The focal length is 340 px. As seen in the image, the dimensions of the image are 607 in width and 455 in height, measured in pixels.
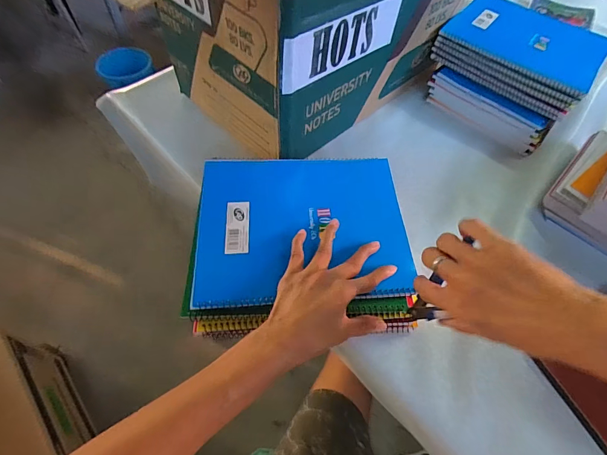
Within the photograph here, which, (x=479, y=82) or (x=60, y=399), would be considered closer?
(x=479, y=82)

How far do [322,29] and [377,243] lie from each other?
255 millimetres

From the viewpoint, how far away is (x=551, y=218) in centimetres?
50.5

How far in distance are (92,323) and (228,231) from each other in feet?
3.832

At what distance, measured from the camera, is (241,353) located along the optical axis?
29.2cm

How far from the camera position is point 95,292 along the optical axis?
1309mm

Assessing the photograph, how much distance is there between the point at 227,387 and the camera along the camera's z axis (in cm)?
27.2

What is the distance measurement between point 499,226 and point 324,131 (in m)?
0.310

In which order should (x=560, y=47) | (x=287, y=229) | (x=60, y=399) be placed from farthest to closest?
(x=60, y=399), (x=560, y=47), (x=287, y=229)

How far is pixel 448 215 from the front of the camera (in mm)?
522

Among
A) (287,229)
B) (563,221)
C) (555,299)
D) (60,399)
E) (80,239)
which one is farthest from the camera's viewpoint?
(80,239)

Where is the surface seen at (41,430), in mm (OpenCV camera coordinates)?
(-569, 444, 776)

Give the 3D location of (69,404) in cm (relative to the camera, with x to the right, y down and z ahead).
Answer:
(-63.8, 48.3, 96.7)

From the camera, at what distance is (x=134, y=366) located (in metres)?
1.360

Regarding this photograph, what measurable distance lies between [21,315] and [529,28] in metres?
1.704

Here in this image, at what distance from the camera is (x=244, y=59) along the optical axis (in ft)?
1.397

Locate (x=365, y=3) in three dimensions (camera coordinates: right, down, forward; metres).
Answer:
(0.077, -0.273, 0.412)

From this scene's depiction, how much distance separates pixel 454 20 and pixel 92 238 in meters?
1.611

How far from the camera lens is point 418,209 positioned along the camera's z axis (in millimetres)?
527

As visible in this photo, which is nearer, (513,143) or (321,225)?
(321,225)

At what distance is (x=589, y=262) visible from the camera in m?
0.466

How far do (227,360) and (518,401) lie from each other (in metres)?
0.327
